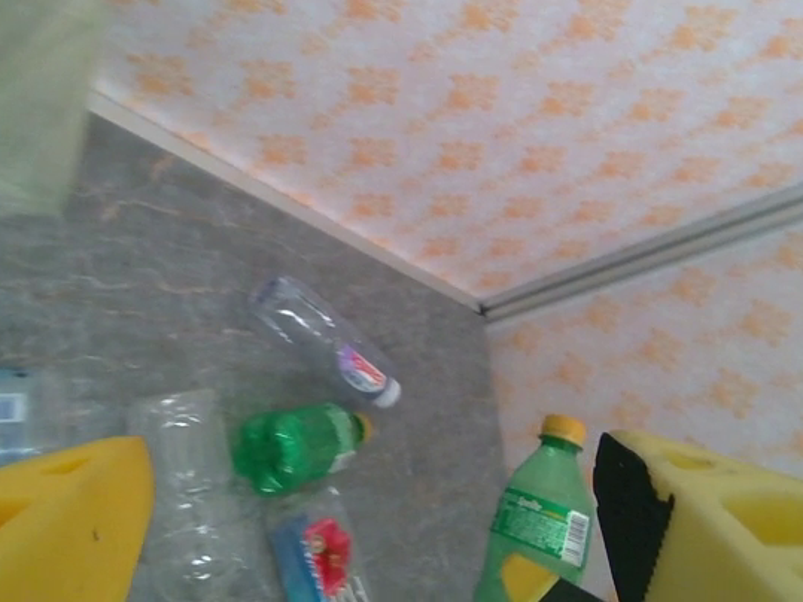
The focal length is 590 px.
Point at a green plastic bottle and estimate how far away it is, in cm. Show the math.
Location: (544, 508)
Opposite edges: (500, 503), (590, 525)
Size in pixels = √((590 − 500)² + (525 − 503)²) = 93 px
Physical size ≈ 5.9 cm
Distance from the camera = focal length × physical size ÷ size in pixels = 590 × 5.9 ÷ 93 = 37.4 cm
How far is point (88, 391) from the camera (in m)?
0.400
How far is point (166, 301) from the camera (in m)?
0.474
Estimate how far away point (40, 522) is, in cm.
6.7
